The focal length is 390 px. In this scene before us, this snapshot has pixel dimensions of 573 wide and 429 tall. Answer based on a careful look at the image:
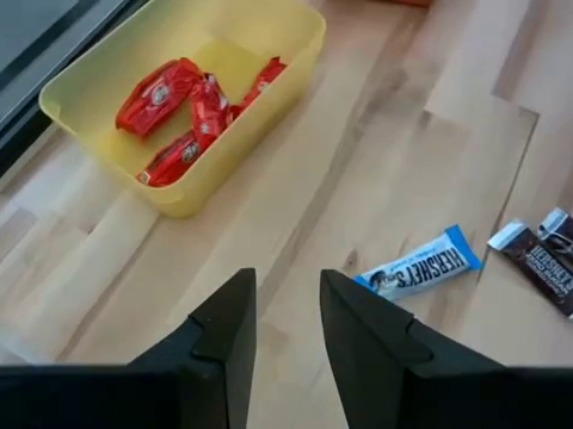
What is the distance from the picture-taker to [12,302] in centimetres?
25.7

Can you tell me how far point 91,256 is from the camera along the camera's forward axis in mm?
273

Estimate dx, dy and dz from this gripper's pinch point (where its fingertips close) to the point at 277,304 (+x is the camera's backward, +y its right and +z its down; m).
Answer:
(-0.158, -0.007, 0.042)

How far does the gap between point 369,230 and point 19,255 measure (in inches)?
10.29

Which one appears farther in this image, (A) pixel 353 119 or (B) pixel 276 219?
(A) pixel 353 119

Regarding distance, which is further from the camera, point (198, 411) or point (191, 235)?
point (191, 235)

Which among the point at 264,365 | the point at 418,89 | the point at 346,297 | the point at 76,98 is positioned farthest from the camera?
the point at 418,89

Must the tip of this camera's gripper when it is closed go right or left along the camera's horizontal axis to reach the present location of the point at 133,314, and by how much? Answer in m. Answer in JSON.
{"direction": "left", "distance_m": 0.107}

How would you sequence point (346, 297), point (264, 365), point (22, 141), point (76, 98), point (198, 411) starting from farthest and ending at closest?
point (22, 141), point (76, 98), point (264, 365), point (346, 297), point (198, 411)

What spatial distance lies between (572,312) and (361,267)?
0.454 ft

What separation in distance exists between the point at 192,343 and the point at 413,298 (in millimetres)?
238

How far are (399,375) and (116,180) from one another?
28.7 centimetres

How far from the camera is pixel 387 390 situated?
0.222 ft

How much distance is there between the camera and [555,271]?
0.915ft

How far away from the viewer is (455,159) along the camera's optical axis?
323 millimetres

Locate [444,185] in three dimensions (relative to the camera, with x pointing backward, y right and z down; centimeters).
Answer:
(-31.2, 12.2, -2.3)

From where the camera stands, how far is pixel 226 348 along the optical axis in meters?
0.062

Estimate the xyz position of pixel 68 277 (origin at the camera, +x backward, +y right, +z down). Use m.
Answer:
(-0.266, -0.158, 0.045)

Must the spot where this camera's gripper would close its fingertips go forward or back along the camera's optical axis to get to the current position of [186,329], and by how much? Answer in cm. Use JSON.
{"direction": "back", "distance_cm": 4.2}

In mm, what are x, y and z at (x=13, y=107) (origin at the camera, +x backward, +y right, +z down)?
(-304, -229, -90)

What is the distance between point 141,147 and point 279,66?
13.4cm

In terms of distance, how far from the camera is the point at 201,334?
67mm

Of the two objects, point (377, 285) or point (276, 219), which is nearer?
point (377, 285)

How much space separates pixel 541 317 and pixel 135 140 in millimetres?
327

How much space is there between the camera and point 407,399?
0.061m

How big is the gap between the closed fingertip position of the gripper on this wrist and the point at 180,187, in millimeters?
147

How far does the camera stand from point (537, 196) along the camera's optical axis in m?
0.312
